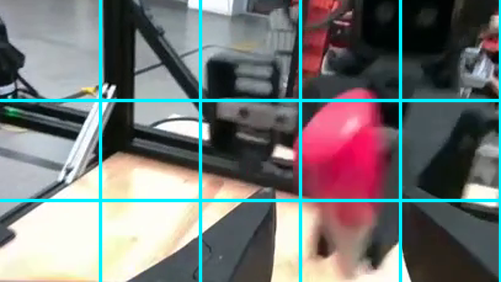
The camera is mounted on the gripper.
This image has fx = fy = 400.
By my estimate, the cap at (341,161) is 8 centimeters from the camera.
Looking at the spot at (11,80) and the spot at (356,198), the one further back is the spot at (11,80).
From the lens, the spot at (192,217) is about 52 centimeters away.
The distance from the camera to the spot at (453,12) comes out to 16 centimeters.
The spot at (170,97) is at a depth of 318 centimeters.
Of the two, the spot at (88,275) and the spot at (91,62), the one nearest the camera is the spot at (88,275).
